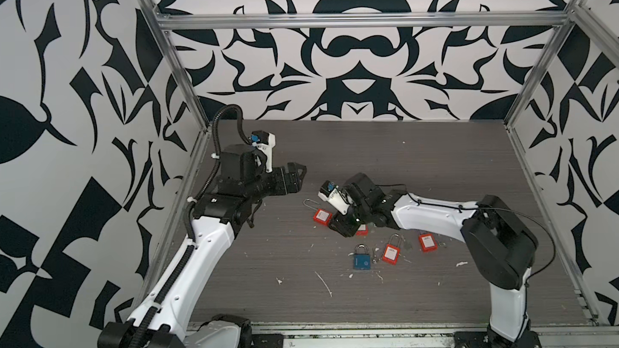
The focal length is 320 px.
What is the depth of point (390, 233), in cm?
94.7
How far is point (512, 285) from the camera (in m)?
0.504
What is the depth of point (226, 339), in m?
0.608
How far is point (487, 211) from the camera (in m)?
0.562
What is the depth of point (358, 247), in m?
0.913
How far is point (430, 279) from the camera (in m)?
0.870
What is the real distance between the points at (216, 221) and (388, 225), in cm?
36.0
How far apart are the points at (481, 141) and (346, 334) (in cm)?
81.3
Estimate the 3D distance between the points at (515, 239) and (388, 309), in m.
0.418
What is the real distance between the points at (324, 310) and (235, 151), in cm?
47.9
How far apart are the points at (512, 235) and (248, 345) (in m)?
0.569
